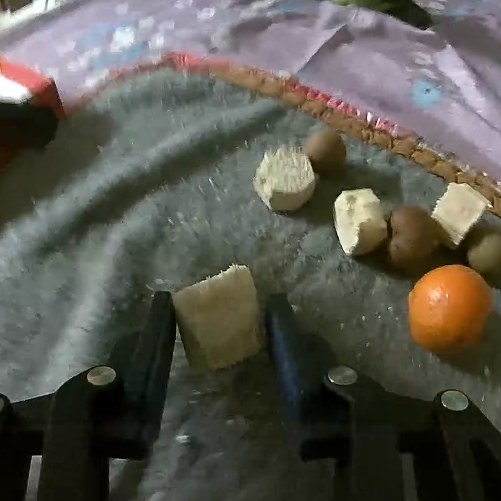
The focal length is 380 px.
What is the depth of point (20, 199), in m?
0.193
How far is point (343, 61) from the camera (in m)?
0.259
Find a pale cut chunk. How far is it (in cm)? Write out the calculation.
Location: (219, 326)
Opposite edges: (208, 277), (234, 364)
Size in pixels = sqrt((234 - 208)^2 + (364 - 277)^2) = 91 px
Actual size: about 2.9 cm
Distance = focal length * actual size / size in pixels = 380 * 2.9 / 91 = 12.1 cm
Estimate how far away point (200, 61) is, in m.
0.259
